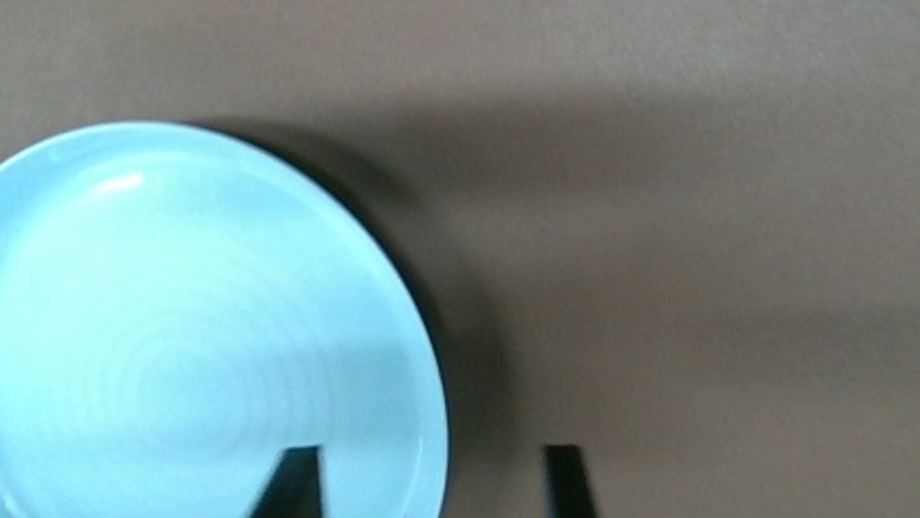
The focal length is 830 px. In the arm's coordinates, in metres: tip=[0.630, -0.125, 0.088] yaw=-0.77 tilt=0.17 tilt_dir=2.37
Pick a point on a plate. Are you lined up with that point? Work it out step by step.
Plate: at (148, 311)
Going straight down, the gripper lands at: (498, 347)
Offset right in the picture: about -0.113 m
Offset up in the picture: about 0.009 m
Picture right, in the arm's axes = (cos(yaw), sin(yaw)) = (cos(-0.77), sin(-0.77)) = (0.718, -0.696)
Picture up, in the arm's axes = (-sin(yaw), cos(yaw)) = (0.696, 0.718)
Move = offset right * picture right + offset up * picture up = -0.113 * (0.718, -0.696) + 0.009 * (0.696, 0.718) = (-0.075, 0.085) m
Goal = tip + move = (0.630, -0.125) + (-0.075, 0.085) = (0.555, -0.040) m
Length of the move = sqrt((-0.075)^2 + 0.085^2) = 0.113 m
Lined up (within 0.02 m)? 0.113 >= 0.02, so no
